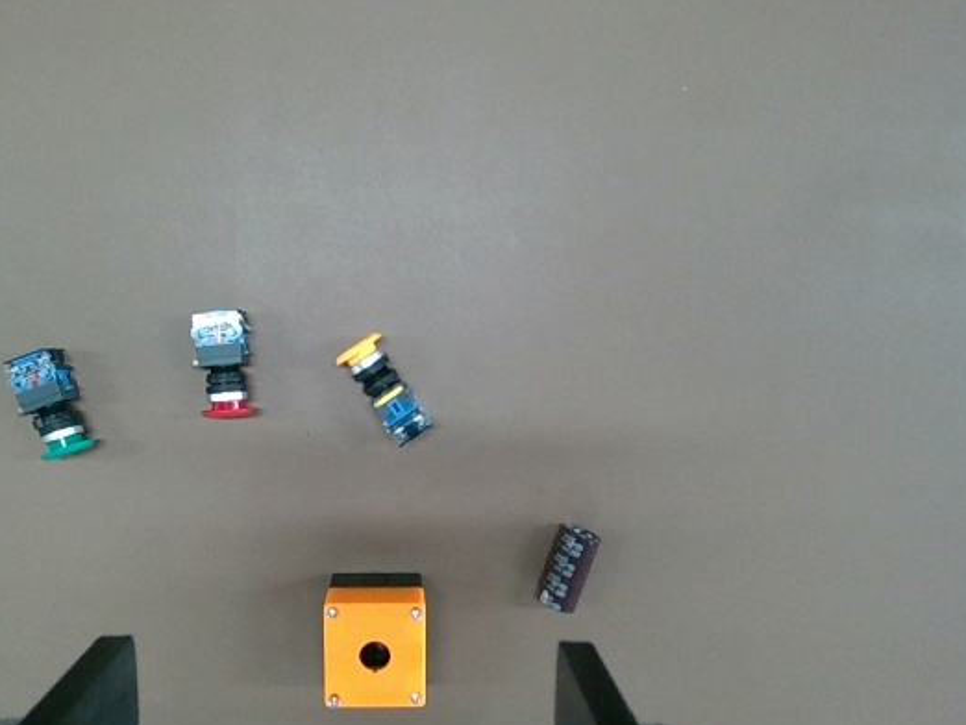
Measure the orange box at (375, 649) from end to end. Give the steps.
Physical span: about 9.5 cm
Endpoints: (375, 574), (375, 707)
Span in the image = 707 - 574 = 133 px
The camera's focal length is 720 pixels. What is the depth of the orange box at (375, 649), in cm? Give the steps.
Depth = focal length * physical span / span in the image = 720 * 9.5 / 133 = 51.4 cm
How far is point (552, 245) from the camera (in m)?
0.54
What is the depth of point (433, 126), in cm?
52.4
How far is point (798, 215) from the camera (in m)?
0.54
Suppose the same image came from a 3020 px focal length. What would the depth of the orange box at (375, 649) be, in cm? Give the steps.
Depth = focal length * physical span / span in the image = 3020 * 9.5 / 133 = 215.7 cm
